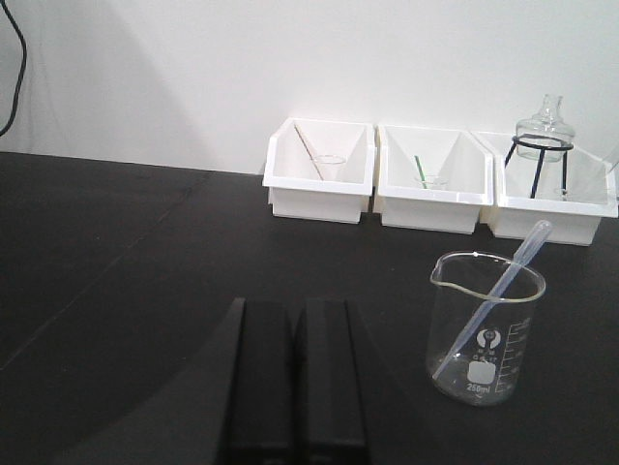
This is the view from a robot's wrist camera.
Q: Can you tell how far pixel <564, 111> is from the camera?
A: 0.822 meters
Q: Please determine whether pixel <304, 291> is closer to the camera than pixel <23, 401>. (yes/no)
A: no
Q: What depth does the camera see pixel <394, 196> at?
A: 0.662 meters
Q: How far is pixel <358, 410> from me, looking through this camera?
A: 0.077 meters
